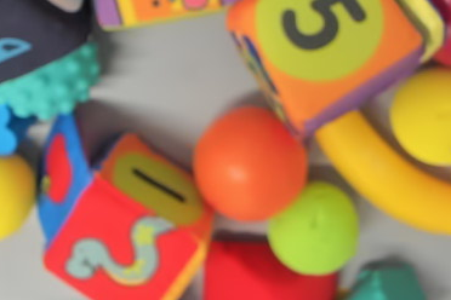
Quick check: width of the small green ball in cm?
5.9
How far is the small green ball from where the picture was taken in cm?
38.7
